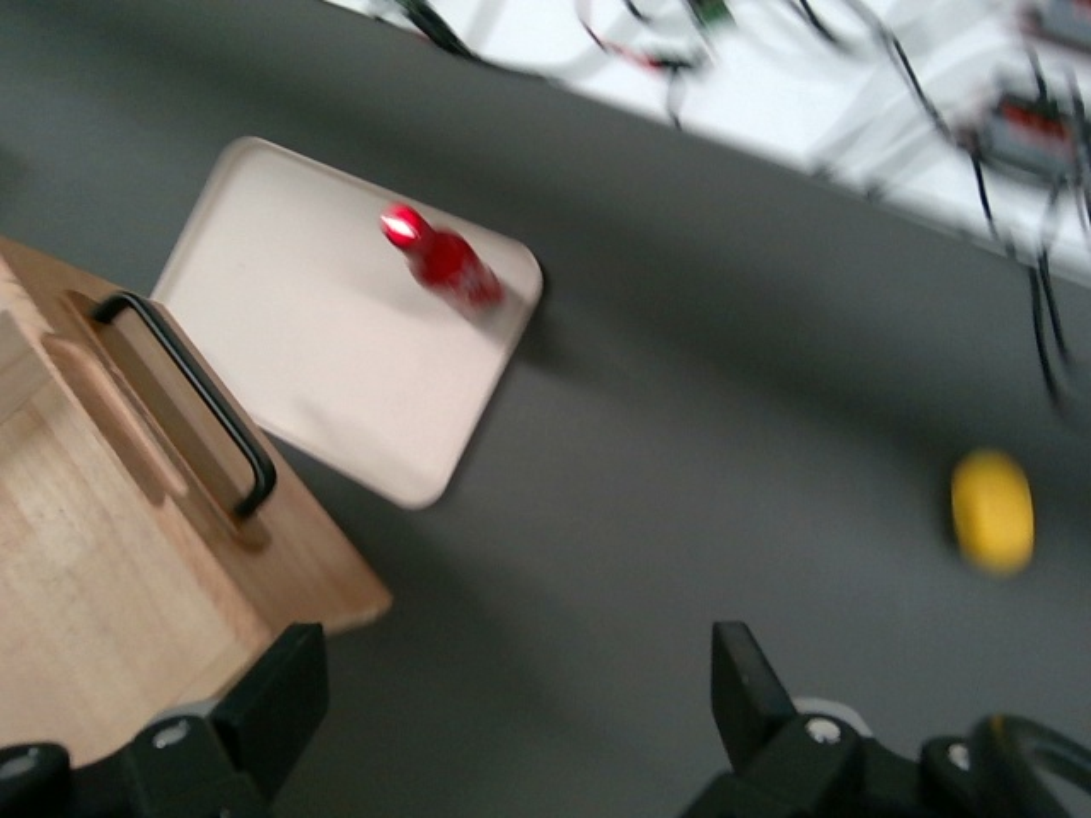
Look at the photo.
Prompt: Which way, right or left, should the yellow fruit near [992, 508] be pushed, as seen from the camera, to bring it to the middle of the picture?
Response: left

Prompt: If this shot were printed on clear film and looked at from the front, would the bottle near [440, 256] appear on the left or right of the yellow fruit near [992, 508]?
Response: left

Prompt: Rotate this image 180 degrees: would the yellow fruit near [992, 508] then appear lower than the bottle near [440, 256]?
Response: no

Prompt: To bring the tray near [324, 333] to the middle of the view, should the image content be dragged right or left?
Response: right

